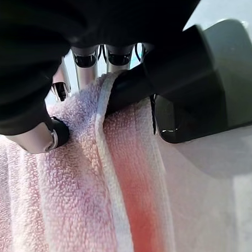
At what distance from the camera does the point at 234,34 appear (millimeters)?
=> 176
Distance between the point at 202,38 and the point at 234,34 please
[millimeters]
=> 121
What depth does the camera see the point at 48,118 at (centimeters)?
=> 8
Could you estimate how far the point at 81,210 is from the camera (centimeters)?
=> 11
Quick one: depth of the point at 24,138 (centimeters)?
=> 8
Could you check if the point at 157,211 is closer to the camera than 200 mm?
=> yes
